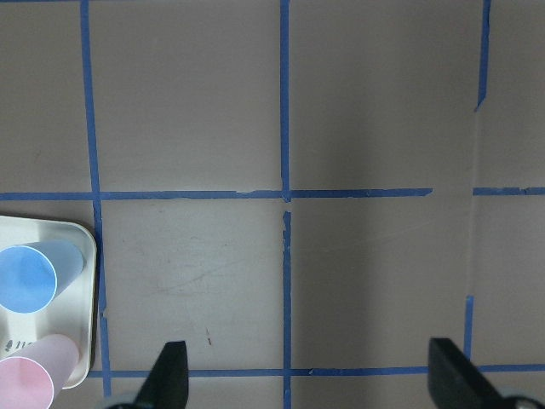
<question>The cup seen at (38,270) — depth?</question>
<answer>About 48.6 centimeters</answer>
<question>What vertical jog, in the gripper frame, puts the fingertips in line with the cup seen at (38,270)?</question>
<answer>Down 5.7 centimeters</answer>
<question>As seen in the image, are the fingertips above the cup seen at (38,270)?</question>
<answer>No</answer>
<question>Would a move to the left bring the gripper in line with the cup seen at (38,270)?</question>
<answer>Yes</answer>
